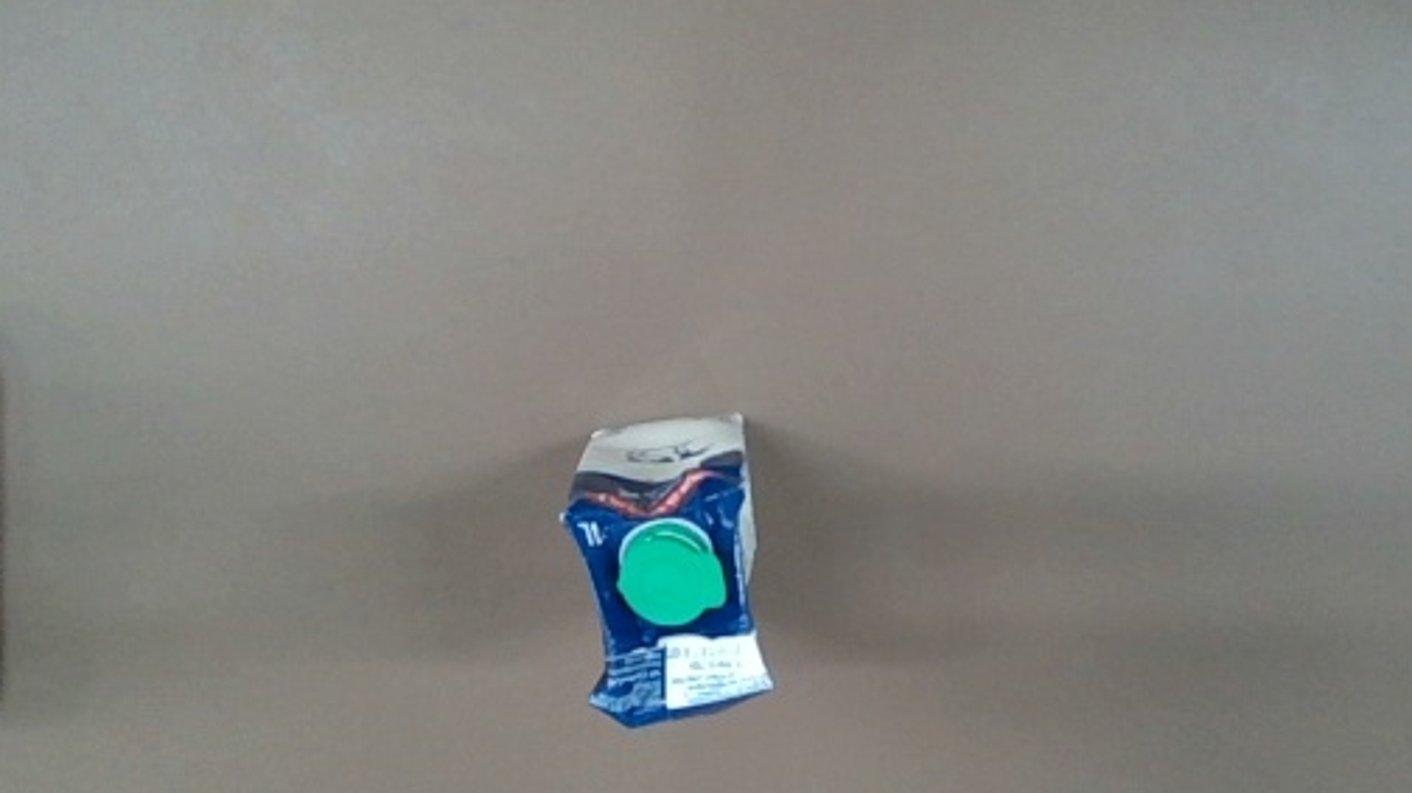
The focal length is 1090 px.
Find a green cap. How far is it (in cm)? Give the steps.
Location: (670, 575)
Edge pixels: (644, 524), (691, 617)
Span in the image = sqrt((691 - 644)^2 + (617 - 524)^2) = 104 px
Real span: about 3.3 cm
Depth = focal length * real span / span in the image = 1090 * 3.3 / 104 = 34.6 cm
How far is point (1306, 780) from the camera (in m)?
0.576
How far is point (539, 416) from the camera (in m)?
0.538
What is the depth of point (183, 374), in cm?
53.2
